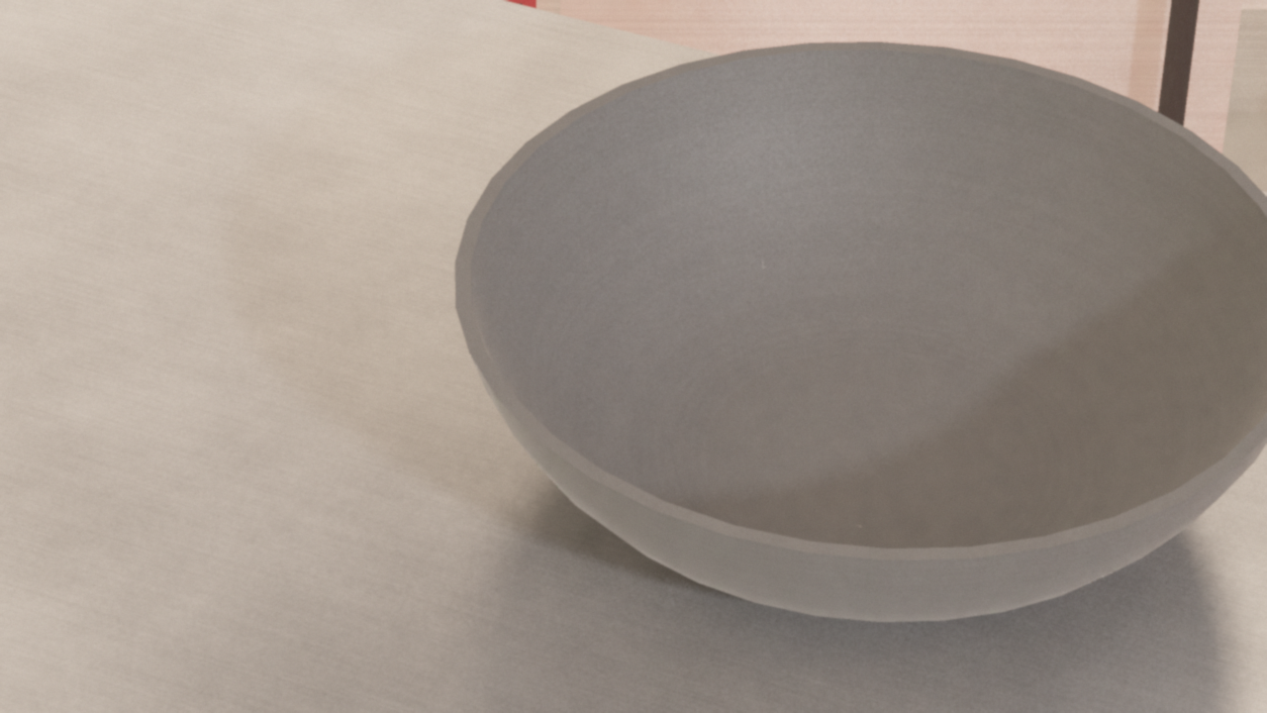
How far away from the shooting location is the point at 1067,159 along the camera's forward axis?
0.738 m

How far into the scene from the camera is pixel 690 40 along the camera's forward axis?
4.811 ft

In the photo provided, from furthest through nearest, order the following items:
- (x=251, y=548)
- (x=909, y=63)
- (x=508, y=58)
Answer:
(x=508, y=58) → (x=909, y=63) → (x=251, y=548)

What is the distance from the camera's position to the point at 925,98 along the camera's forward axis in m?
0.746

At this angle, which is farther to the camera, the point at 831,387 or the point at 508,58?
the point at 508,58

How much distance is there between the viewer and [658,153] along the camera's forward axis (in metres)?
0.737

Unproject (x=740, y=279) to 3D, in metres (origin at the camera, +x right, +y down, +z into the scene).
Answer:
(0.022, -0.016, 0.742)

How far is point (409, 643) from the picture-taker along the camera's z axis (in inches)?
26.43

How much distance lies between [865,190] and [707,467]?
0.078 metres

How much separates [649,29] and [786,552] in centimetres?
85.7

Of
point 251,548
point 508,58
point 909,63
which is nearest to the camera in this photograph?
point 251,548

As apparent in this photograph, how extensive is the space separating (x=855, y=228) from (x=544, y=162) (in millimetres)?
71

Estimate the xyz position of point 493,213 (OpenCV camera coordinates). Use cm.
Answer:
(-2.7, -2.7, 70.0)

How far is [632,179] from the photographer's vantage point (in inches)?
28.89

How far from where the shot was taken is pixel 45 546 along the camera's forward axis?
692 mm

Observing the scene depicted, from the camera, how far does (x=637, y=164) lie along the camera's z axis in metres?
0.735

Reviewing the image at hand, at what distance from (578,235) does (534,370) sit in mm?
39

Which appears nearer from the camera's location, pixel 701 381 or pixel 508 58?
pixel 701 381

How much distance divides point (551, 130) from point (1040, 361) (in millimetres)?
108

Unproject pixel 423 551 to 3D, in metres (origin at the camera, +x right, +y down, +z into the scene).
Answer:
(-0.040, 0.037, 0.692)

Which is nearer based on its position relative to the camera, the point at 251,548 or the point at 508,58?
the point at 251,548

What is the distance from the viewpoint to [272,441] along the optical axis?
71.7 centimetres

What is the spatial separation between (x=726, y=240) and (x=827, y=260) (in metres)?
0.021
